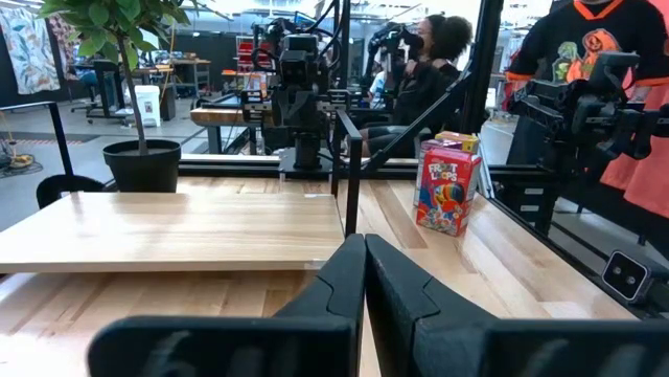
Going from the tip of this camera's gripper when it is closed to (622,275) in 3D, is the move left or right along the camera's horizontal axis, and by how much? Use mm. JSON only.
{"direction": "right", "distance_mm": 316}

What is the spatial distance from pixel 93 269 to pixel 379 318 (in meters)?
0.376

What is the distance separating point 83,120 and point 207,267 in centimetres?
612.7

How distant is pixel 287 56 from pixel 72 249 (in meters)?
0.408

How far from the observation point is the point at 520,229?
1.834ft

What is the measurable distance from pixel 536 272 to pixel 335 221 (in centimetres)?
27.5

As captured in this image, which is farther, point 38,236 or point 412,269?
point 38,236

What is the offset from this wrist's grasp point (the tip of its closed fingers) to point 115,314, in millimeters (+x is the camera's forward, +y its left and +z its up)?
(227, 232, -105)

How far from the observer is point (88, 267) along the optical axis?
1.134ft

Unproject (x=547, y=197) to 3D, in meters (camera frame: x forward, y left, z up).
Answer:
(0.811, -0.508, -0.015)

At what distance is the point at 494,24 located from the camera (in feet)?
2.216

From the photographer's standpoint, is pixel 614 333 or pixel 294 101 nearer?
pixel 614 333

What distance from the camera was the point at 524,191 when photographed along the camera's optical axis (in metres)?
0.799

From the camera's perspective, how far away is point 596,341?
0.117 feet

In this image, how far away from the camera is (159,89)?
500.3 cm

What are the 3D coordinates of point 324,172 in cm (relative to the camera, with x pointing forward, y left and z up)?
(75.2, 2.7, 4.2)

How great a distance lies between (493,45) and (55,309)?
81.5 centimetres

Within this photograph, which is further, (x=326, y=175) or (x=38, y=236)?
(x=326, y=175)

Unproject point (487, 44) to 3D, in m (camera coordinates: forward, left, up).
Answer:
(0.688, -0.309, 0.299)

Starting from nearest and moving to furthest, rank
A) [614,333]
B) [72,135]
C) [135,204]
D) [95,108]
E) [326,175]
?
[614,333]
[135,204]
[326,175]
[72,135]
[95,108]

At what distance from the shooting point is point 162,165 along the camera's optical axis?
553mm

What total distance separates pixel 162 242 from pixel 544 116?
29.93 inches

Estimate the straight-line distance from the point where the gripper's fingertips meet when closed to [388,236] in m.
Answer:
0.423

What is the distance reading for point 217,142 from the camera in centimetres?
177.1

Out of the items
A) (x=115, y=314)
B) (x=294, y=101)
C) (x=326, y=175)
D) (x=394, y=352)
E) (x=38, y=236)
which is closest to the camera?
(x=394, y=352)

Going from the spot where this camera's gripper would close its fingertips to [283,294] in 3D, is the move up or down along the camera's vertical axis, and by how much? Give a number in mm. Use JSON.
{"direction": "down", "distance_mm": 96}

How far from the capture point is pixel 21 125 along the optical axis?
4.424m
